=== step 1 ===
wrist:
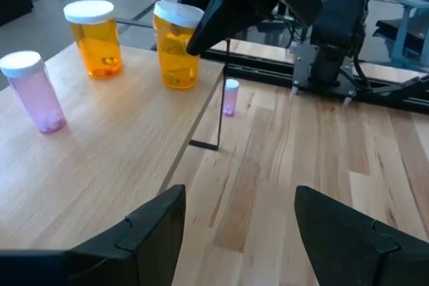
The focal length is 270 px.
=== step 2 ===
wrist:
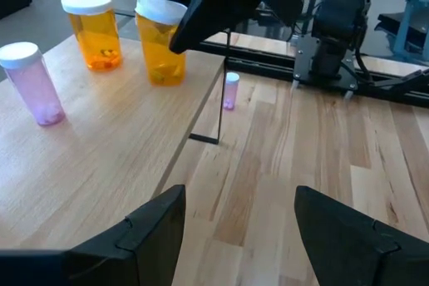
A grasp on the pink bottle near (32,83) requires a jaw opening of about 1.0 inches.
